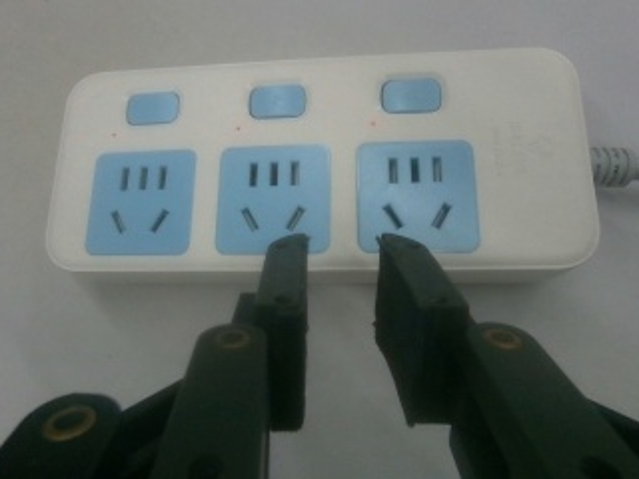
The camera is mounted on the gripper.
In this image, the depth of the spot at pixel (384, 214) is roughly 5.0 in.
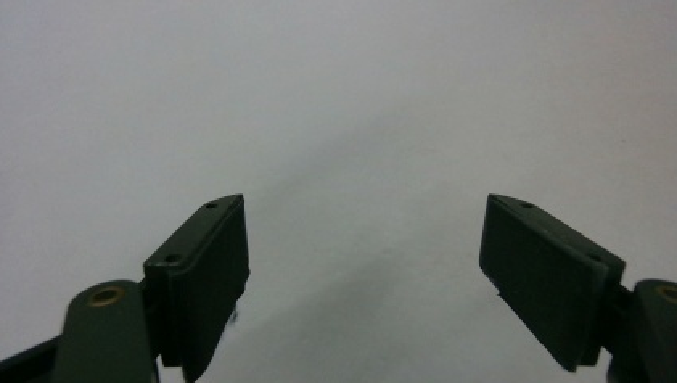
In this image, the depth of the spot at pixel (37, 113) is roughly 8.4 in.
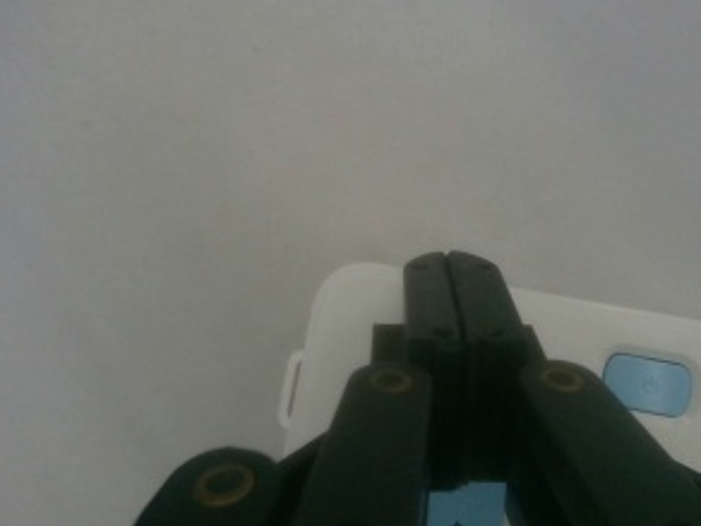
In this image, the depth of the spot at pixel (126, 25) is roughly 6.5 in.
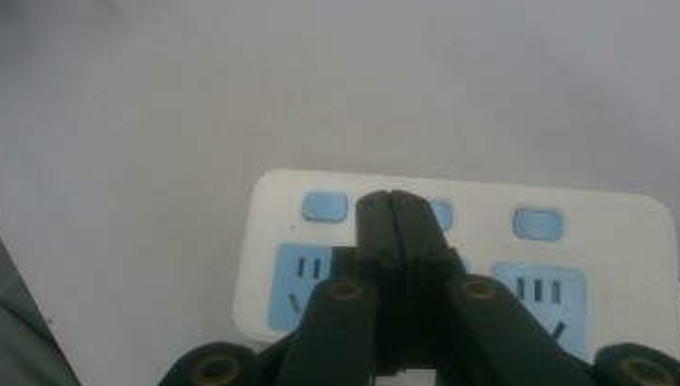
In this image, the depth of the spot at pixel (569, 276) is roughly 5.8 in.
